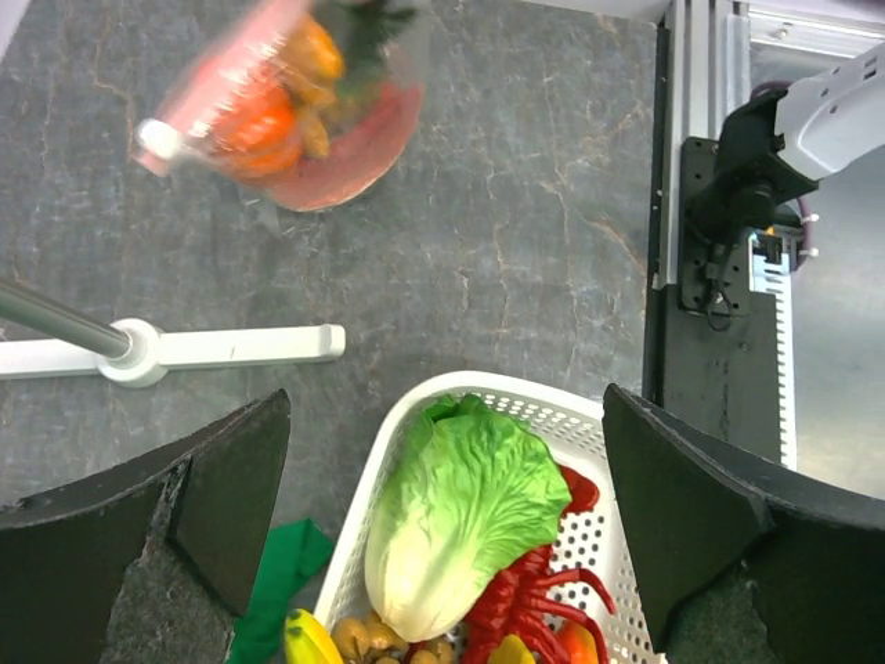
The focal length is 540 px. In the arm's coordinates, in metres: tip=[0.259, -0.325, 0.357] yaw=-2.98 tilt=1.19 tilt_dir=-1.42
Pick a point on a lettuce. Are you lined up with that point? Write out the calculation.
Lettuce: at (457, 512)
Going straight down, the gripper lands at: (441, 467)
Error right in the image ~ 0.011 m
Error up in the image ~ -0.030 m
Image right, in the arm's axes = (cos(yaw), sin(yaw)) = (cos(-2.98), sin(-2.98)) = (-0.987, -0.161)
Image up, in the arm's axes = (-sin(yaw), cos(yaw)) = (0.161, -0.987)
Move = error right * image right + error up * image up = 0.011 * (-0.987, -0.161) + (-0.030) * (0.161, -0.987) = (-0.016, 0.028) m
Goal = tip + move = (0.259, -0.325) + (-0.016, 0.028) = (0.243, -0.297) m
Distance to move = sqrt((-0.016)**2 + 0.028**2) = 0.032 m
Lined up (within 0.02 m)? 0.032 >= 0.02, so no
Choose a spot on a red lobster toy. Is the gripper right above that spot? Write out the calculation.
Red lobster toy: at (546, 602)
Going straight down, the gripper lands at: (441, 467)
Error right in the image ~ 0.080 m
Error up in the image ~ -0.096 m
Image right, in the arm's axes = (cos(yaw), sin(yaw)) = (cos(-2.98), sin(-2.98)) = (-0.987, -0.161)
Image up, in the arm's axes = (-sin(yaw), cos(yaw)) = (0.161, -0.987)
Move = error right * image right + error up * image up = 0.080 * (-0.987, -0.161) + (-0.096) * (0.161, -0.987) = (-0.094, 0.082) m
Goal = tip + move = (0.259, -0.325) + (-0.094, 0.082) = (0.165, -0.243) m
Distance to move = sqrt((-0.094)**2 + 0.082**2) = 0.125 m
Lined up (within 0.02 m)? 0.125 >= 0.02, so no
